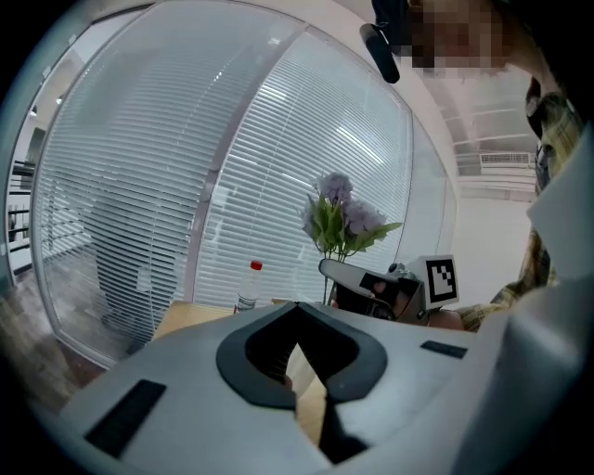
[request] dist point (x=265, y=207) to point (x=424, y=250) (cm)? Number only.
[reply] 98.5
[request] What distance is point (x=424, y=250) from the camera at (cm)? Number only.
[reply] 72.3
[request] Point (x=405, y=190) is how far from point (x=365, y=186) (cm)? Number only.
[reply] 42.1
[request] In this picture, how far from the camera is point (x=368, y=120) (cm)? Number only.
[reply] 60.2
